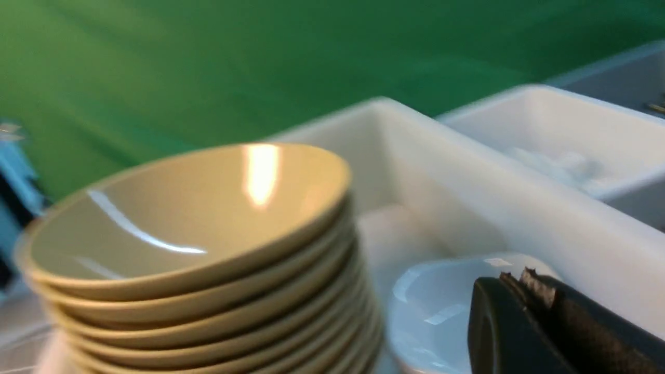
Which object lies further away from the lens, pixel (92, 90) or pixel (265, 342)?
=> pixel (92, 90)
